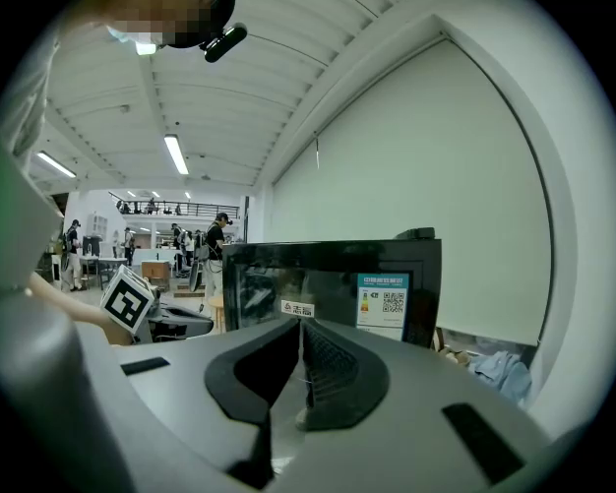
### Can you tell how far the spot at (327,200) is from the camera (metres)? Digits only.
1.55

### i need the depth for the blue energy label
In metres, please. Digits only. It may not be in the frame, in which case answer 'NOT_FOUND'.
0.18

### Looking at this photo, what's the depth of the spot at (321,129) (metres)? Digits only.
1.60

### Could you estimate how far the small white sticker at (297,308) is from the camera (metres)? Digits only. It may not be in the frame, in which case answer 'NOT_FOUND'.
0.23

